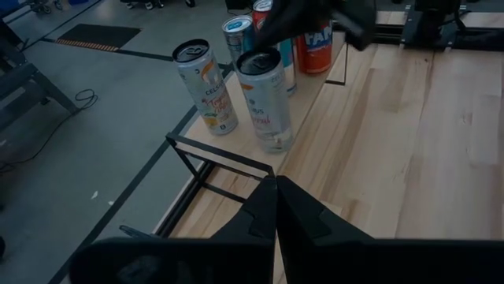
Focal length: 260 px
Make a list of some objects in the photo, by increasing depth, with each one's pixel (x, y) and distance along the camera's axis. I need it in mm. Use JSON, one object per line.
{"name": "white Celsius can", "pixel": [261, 73], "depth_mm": 298}
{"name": "white Celsius can", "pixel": [198, 65], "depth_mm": 342}
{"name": "black wire frame", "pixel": [200, 176], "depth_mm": 561}
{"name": "black floor mat", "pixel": [98, 37], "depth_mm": 3323}

